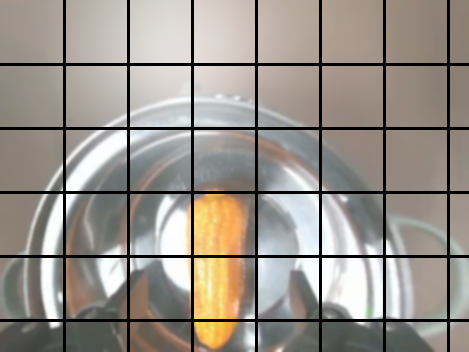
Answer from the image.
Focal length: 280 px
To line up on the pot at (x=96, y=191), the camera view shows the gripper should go up.
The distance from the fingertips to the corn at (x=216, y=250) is 2 in.
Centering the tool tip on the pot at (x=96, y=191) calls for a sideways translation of 4 in to the left.
